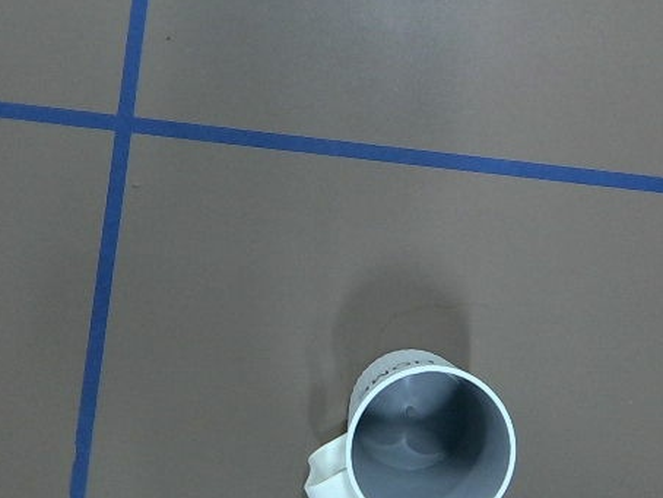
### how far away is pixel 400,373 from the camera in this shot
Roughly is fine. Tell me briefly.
From the lens, pixel 400,373 is about 33cm away.

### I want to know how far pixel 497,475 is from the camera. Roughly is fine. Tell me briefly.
Pixel 497,475 is at a depth of 34cm.

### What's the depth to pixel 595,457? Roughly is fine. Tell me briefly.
Pixel 595,457 is at a depth of 42cm.

